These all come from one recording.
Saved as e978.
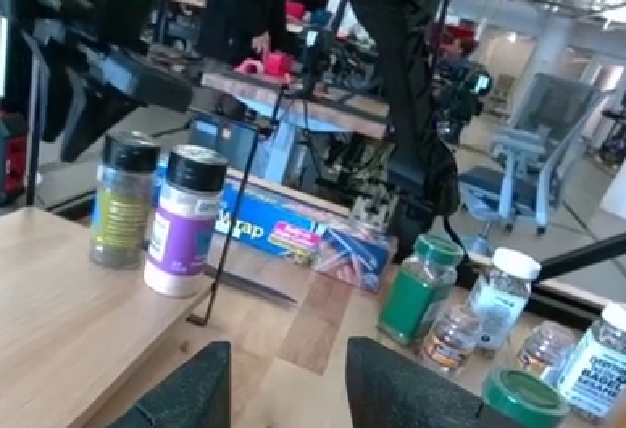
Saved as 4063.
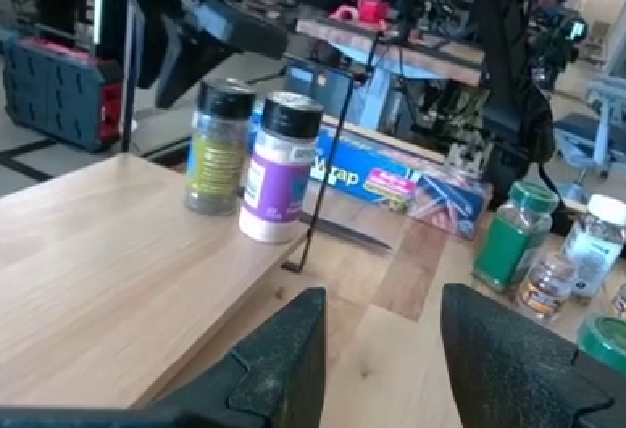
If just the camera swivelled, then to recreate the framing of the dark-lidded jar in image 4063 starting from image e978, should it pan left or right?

left

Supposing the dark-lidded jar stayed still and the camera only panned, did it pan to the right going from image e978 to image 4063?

no

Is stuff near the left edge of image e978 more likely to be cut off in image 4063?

no

